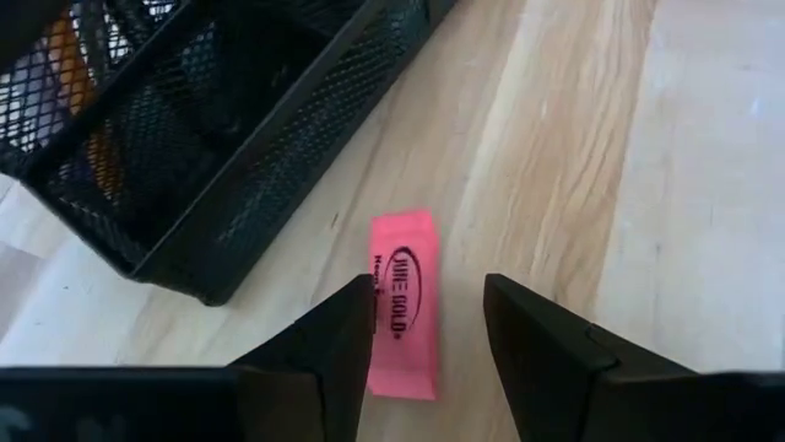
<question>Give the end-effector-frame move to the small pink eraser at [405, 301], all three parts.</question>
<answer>0.7 cm to the left / 0.2 cm down / 0.1 cm back</answer>
